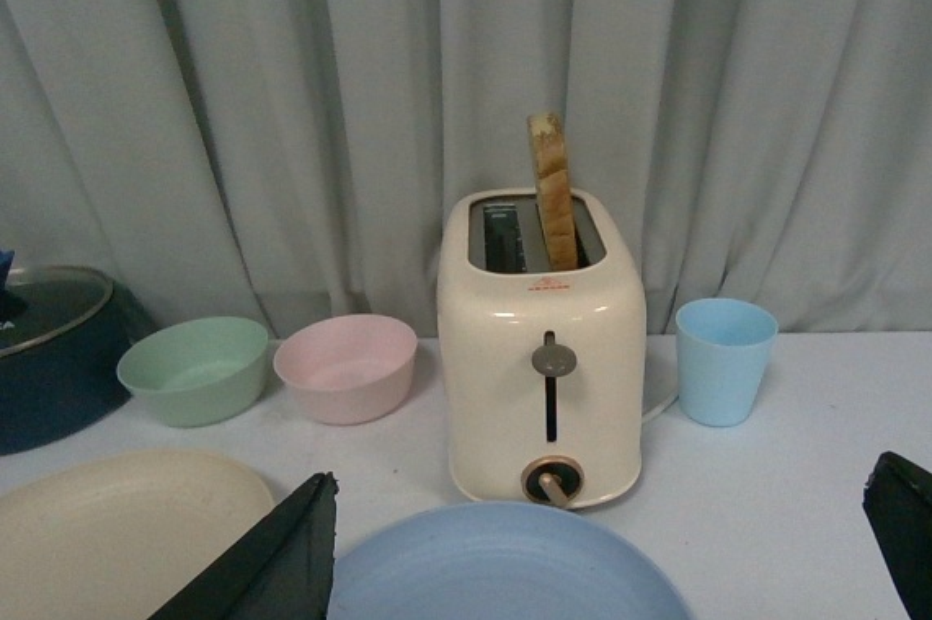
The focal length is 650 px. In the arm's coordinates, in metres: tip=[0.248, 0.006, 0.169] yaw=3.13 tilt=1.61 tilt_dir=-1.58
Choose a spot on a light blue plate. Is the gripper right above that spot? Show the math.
Light blue plate: at (508, 615)
Spot straight below the gripper: below the picture
Error right in the picture ≈ -0.024 m
Error up in the picture ≈ 0.169 m
Picture right, in the arm's axes = (cos(yaw), sin(yaw)) = (cos(3.13), sin(3.13)) = (-1.000, 0.012)
Picture up, in the arm's axes = (-sin(yaw), cos(yaw)) = (-0.012, -1.000)
Move = error right · picture right + error up · picture up = -0.024 · (-1.000, 0.012) + 0.169 · (-0.012, -1.000) = (0.022, -0.169) m
Goal = tip + move = (0.248, 0.006) + (0.022, -0.169) = (0.270, -0.163) m
Length of the move = √(0.022² + (-0.169)²) = 0.170 m
Lined up (within 0.02 m)? 0.170 ≥ 0.02, so no
